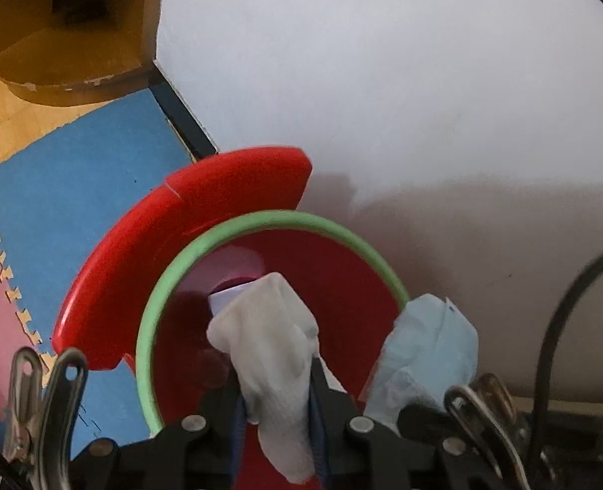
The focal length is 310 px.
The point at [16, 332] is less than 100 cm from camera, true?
yep
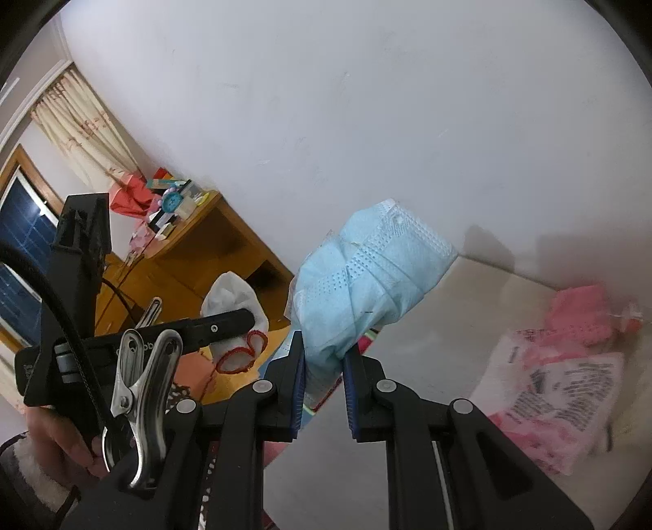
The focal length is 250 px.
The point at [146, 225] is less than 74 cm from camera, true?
nope
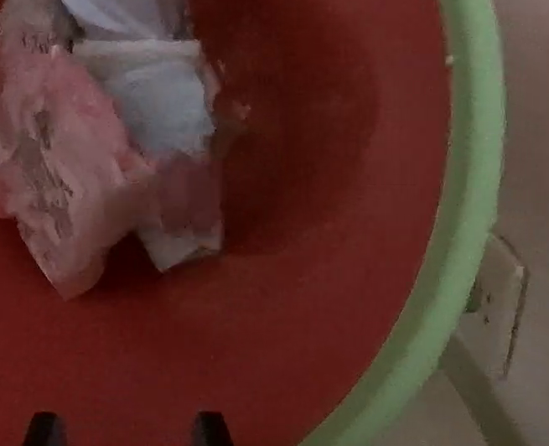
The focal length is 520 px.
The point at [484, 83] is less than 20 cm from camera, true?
yep
